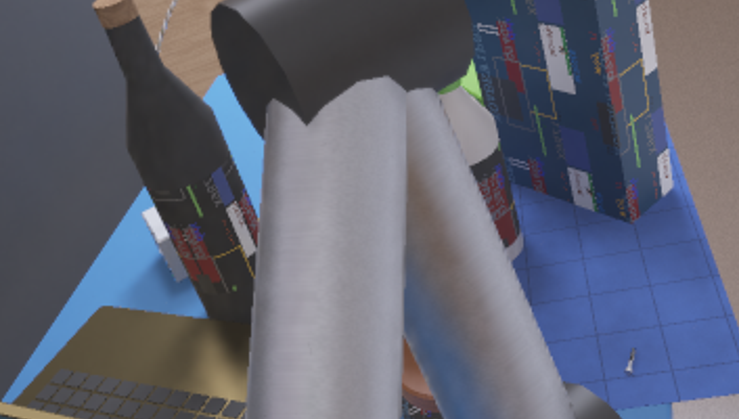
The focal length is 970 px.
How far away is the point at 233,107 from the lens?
1.226 meters

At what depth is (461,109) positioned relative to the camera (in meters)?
0.753

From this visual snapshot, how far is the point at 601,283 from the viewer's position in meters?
0.768

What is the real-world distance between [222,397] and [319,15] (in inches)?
18.70

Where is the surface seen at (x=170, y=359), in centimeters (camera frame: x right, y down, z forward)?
(-16.9, 12.7, 82.2)

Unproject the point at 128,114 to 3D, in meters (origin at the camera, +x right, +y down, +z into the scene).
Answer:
(-0.190, -0.075, 0.757)

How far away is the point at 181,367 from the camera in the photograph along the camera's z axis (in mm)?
809

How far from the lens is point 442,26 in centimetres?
37.3

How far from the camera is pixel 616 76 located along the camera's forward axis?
748 millimetres

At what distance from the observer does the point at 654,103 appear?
789mm

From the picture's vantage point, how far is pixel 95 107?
122.0 cm
